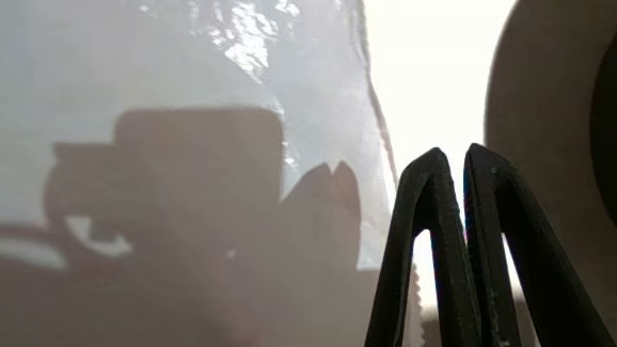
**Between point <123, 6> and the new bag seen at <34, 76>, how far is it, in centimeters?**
4.7 cm.

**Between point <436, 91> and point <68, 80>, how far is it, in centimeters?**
18.2 cm.

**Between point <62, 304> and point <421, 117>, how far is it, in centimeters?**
19.5 cm.

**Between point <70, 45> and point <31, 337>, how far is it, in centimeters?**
13.4 cm.

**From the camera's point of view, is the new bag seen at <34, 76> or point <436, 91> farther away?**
Point <436, 91>.

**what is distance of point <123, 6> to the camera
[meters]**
0.270 m.

